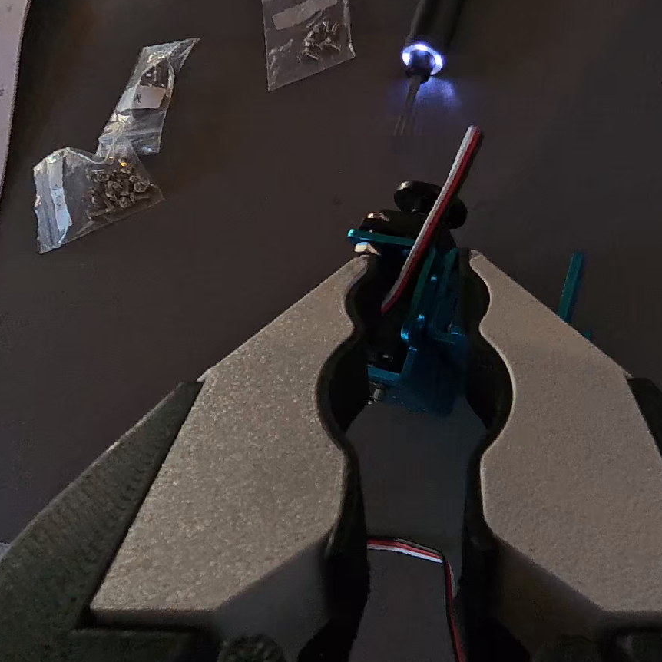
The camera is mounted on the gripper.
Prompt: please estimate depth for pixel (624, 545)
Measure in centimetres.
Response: 6.6 cm

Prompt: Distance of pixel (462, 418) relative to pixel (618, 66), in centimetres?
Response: 13.6 cm

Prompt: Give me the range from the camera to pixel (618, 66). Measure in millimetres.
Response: 203 mm

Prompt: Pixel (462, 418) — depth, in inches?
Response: 7.3 in

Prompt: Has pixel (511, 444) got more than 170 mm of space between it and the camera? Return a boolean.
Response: false

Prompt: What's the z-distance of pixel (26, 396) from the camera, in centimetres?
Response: 25.9 cm

